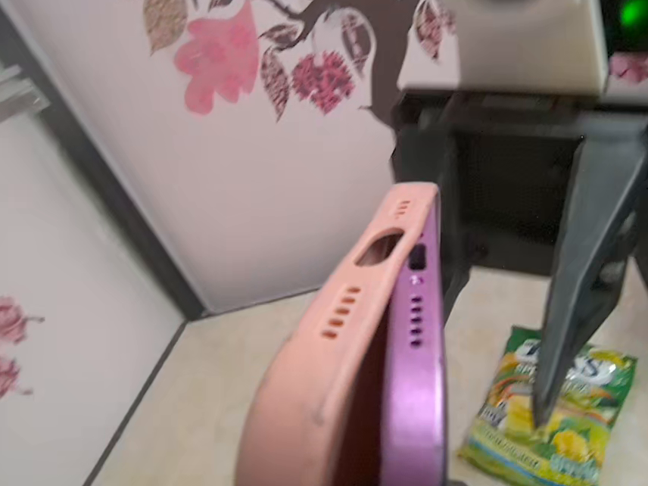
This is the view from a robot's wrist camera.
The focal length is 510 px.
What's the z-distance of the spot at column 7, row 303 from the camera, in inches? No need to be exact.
about 29 in

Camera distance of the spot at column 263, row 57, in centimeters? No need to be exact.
about 71 cm

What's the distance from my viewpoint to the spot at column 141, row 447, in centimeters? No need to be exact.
about 72 cm

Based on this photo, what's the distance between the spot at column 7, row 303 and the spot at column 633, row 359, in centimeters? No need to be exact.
about 76 cm

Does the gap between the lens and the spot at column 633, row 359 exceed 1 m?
no

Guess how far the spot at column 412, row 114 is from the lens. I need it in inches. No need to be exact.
about 8 in

